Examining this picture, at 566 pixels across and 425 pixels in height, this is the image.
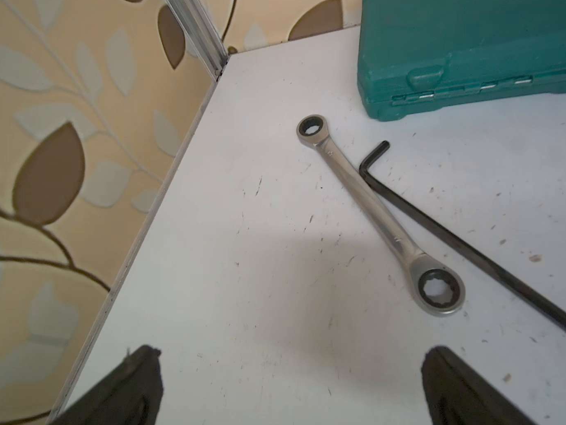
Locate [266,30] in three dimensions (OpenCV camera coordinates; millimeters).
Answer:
(-27, -290, 461)

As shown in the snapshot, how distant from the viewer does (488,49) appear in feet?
0.702

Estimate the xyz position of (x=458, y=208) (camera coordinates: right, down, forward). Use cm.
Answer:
(14.2, -0.3, 21.7)

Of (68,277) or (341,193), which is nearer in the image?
(341,193)

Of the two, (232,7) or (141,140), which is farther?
(232,7)

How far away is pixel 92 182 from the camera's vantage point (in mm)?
336

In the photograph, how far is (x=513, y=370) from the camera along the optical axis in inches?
6.39

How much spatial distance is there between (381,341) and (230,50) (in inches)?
19.87

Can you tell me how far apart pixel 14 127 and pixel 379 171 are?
1.146 feet

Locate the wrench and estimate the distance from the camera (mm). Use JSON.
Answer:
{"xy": [376, 211], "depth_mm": 234}

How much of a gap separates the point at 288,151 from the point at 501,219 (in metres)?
0.208

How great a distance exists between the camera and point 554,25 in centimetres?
20.0

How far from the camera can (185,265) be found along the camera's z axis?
29.2 centimetres

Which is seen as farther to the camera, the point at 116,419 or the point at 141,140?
the point at 141,140

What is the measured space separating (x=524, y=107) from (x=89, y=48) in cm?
45.4

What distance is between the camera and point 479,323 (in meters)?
0.178

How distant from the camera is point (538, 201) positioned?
19.8 cm

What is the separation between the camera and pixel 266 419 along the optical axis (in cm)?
19.9
